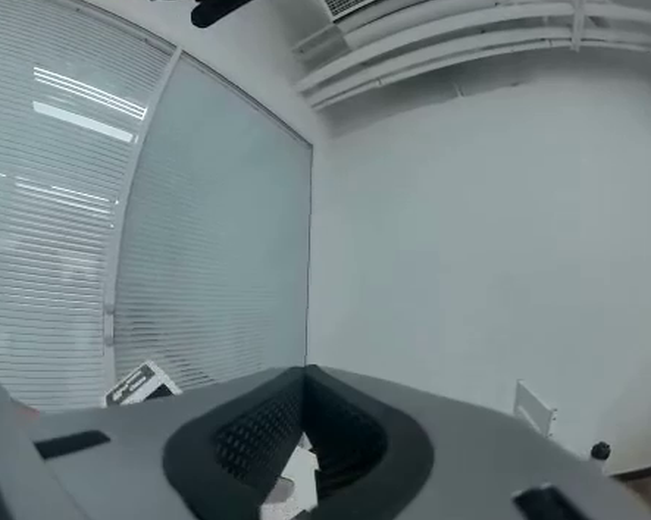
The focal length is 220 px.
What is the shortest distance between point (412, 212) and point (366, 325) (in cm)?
80.2

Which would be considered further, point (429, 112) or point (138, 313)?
point (429, 112)

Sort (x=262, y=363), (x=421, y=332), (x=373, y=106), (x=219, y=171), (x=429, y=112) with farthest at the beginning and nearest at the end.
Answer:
(x=373, y=106) → (x=429, y=112) → (x=421, y=332) → (x=262, y=363) → (x=219, y=171)

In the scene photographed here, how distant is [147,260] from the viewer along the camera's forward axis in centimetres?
65.1

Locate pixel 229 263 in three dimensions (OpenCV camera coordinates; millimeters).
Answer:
(-438, 17, 961)

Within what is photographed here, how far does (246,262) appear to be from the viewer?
3.416ft

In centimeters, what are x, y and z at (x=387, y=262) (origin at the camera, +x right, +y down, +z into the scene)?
(40.6, 1.4, 144.9)

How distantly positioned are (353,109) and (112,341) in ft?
7.457

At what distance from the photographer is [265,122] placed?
1.188 meters

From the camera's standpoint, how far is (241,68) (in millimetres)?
1018

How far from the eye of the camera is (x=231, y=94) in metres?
0.978

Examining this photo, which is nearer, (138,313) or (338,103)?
(138,313)

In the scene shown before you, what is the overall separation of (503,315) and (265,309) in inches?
51.24

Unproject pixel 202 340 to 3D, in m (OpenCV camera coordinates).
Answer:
(-0.511, 0.340, 0.814)

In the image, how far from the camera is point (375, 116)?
1.649 meters

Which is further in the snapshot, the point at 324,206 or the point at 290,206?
the point at 324,206

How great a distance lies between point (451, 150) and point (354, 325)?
4.408ft

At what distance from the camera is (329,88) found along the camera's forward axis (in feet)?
4.687

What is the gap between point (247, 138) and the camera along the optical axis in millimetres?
1071

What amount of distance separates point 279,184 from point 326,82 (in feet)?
3.120

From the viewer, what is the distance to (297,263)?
1384mm

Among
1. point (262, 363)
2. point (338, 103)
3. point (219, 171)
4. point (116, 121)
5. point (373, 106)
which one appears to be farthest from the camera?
point (338, 103)

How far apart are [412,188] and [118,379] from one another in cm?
181.3
